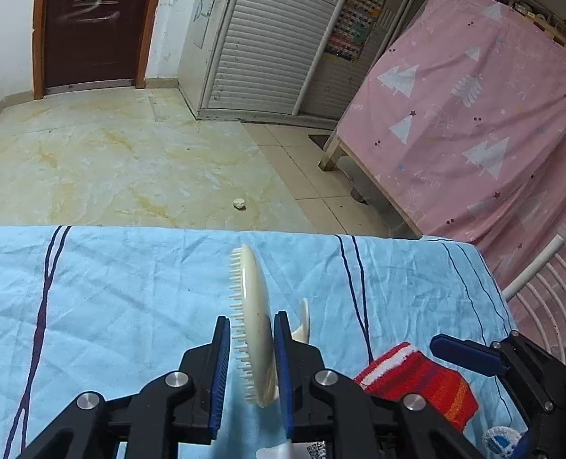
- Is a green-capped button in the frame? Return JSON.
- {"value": false}
- Range to point (x=113, y=158) in cm? Return JSON.
- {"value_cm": 127.0}
- Locate a cream round bristle brush with one point. Return JSON.
- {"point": [254, 309]}
